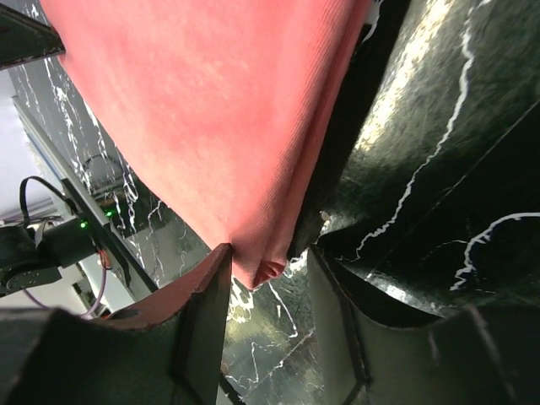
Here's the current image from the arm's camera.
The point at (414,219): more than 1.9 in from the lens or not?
Yep
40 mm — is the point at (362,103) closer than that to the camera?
Nope
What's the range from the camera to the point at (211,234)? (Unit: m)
0.191 m
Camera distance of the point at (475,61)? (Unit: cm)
7.8 cm
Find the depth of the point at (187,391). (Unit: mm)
75 mm
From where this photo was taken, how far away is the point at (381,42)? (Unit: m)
0.091 m
